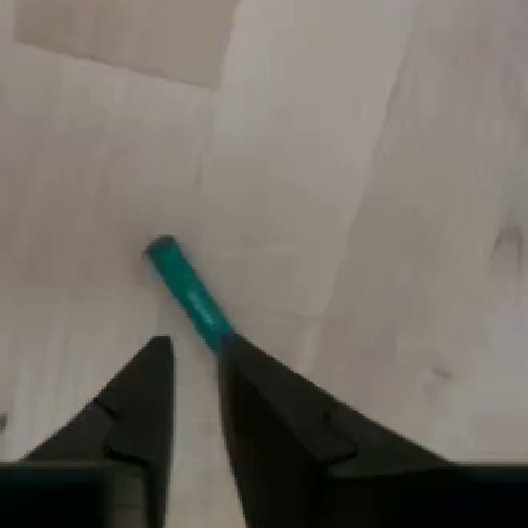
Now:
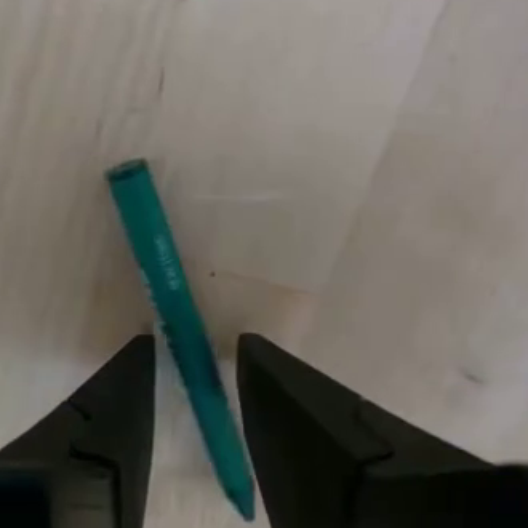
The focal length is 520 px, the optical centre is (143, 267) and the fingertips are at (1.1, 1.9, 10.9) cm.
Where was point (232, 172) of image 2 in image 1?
[248, 235]
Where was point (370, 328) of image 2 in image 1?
[362, 341]
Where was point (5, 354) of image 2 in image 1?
[87, 388]
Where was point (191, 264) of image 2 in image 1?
[225, 305]
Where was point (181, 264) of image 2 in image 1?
[217, 308]
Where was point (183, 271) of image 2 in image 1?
[219, 313]
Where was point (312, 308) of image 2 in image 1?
[318, 328]
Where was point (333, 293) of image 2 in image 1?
[332, 317]
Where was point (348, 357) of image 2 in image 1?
[348, 364]
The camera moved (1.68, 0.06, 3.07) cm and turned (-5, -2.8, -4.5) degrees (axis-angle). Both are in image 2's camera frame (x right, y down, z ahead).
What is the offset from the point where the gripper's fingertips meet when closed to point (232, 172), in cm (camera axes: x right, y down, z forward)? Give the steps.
Match in image 1: (248, 235)
Lens distortion: small
Without the rotation = (248, 235) rotated by (5, 2.8, 4.5) degrees = (280, 198)
Shift in x = 280 − 232 = 48 px
Pixels from centre = 280 − 143 = 137 px
Depth = (focal length × move right − pixels from centre × move ahead) / shift = (520 × 1.68 − 137 × 3.07) / 48 = (873.6 − 420.59) / 48 = 453.01 / 48 = 9.4 cm
Right of the camera = (x − centre x) × depth / focal length = (232 − 143) × 9.4 / 520 = 1.6 cm
Down from the camera = (y − centre y) × depth / focal length = (172 − 267) × 9.4 / 520 = -1.7 cm
Offset = (right, down, depth) − fingertips = (1.6, -1.7, 9.4) − (1.1, 1.9, 10.9) = (0.5, -3.6, -1.5) cm
Would closing now pinch that exact spot? no
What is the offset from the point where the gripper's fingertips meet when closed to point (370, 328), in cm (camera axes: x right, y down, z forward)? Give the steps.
Match in image 1: (362, 341)
Lens distortion: small, but the point shifts too little to triangulate reliably
Estimated depth ≈ 10.5 cm
Right of the camera = (x − centre x) × depth / focal length = (370 − 143) × 10.5 / 520 = 4.6 cm
Down from the camera = (y − centre y) × depth / focal length = (328 − 267) × 10.5 / 520 = 1.2 cm
Offset = (right, down, depth) − fingertips = (4.6, 1.2, 10.5) − (1.1, 1.9, 10.9) = (3.5, -0.7, -0.4) cm
Would closing now pinch that exact spot? maybe
